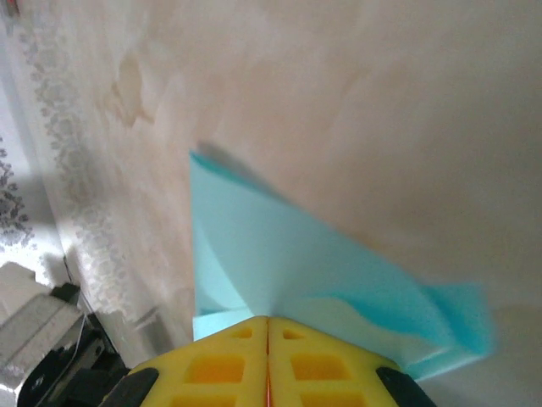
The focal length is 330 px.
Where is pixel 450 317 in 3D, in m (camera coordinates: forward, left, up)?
(0.054, -0.030, -0.018)

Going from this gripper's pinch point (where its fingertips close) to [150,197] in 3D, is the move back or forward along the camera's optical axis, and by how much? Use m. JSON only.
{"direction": "forward", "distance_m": 0.060}

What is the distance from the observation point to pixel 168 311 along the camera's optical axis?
18.1 cm

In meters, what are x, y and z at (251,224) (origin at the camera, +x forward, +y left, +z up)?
(0.092, 0.006, -0.005)

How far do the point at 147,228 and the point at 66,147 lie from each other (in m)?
0.185

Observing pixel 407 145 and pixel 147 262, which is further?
pixel 147 262

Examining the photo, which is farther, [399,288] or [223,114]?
[223,114]

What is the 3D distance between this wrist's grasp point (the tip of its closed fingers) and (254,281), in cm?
1.6

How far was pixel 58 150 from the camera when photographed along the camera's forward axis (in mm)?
339

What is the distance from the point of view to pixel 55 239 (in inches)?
25.01

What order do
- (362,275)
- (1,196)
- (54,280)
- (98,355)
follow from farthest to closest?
(54,280) > (1,196) > (98,355) > (362,275)

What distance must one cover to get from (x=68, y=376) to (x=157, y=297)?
0.068 m

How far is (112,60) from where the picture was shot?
0.474 feet

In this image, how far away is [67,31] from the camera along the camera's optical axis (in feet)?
0.617

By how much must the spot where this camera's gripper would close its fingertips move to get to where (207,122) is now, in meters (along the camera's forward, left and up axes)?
(0.003, 0.019, 0.060)

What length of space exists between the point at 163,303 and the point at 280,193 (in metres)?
0.135

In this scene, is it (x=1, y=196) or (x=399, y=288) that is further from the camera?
(x=1, y=196)

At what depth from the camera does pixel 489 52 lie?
0.041 metres

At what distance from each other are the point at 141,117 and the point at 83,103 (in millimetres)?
98

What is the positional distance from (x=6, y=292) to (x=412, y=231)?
175 millimetres

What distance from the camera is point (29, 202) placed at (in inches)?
23.39

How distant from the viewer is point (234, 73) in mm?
81

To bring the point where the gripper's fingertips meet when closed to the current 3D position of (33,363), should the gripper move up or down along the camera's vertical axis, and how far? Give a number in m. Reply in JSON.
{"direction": "down", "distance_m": 0.028}

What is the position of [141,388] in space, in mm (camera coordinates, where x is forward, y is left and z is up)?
(58, 23, -32)

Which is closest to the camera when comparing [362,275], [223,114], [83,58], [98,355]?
[362,275]

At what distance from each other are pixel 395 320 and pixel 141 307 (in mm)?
207

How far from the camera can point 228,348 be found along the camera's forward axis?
0.072 m
